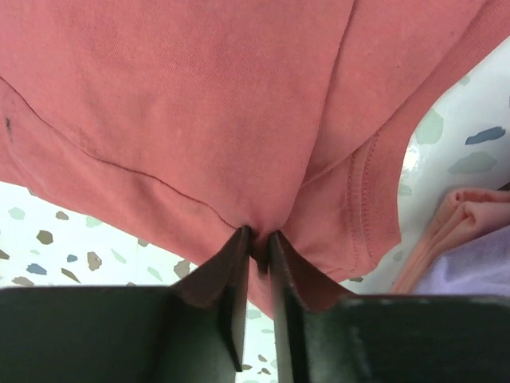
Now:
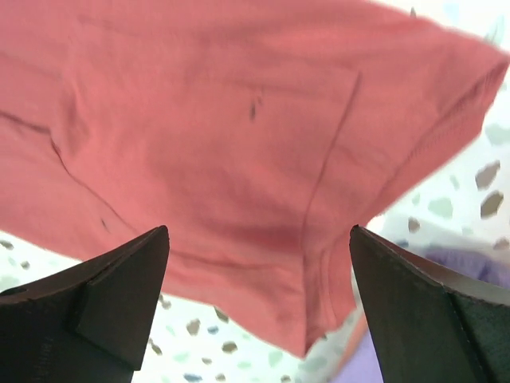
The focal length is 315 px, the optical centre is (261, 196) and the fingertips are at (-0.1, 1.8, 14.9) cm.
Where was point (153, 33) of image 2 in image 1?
out of view
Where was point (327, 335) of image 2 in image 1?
[361, 276]
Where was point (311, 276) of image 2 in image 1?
[336, 196]
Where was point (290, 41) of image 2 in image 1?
out of view
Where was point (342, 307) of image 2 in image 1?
[380, 243]
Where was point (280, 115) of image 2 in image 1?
out of view
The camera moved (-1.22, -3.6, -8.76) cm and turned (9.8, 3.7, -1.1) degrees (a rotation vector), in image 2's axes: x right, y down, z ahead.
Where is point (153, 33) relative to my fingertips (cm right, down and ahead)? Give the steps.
Same point in image 1: out of view, so can't triangulate
Depth: about 21.0 cm
Right of the camera: about -7.3 cm
Down from the camera: about -11.0 cm
From the fingertips = (right, down, depth) - fingertips = (-7.3, -11.0, 21.0) - (-0.1, 1.8, 14.9) = (-7.2, -12.8, 6.1) cm
Would the fingertips close on that exact spot? no
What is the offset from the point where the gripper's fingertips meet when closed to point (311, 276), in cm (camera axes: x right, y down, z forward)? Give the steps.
Same point in image 1: (336, 196)
Lens distortion: small
With the camera's turn undone = (336, 196) rotated by (-9.8, -3.7, 1.1) degrees = (315, 251)
Parallax in y = 251 - 276 = -25 px
Pixels from centre = 251 - 196 = 55 px
Depth = (focal length * move down - pixels from centre * move ahead) / parallax = (315 * (-3.6) - 55 * (-8.76)) / (-25) = (-1134 - (-481.8)) / (-25) = -652.2 / (-25) = 26.1 cm
Right of the camera = (x - centre x) * depth / focal length = (311 - 261) * 26.1 / 315 = 4.1 cm
Down from the camera = (y - centre y) * depth / focal length = (276 - 196) * 26.1 / 315 = 6.6 cm
From the fingertips = (right, down, depth) - fingertips = (4.1, 6.6, 26.1) - (-0.1, 1.8, 14.9) = (4.2, 4.8, 11.2) cm
Would the fingertips close on that exact spot? no
